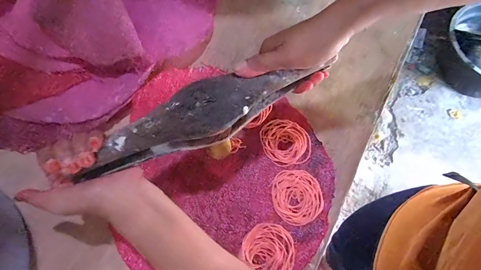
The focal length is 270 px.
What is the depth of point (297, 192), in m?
0.40
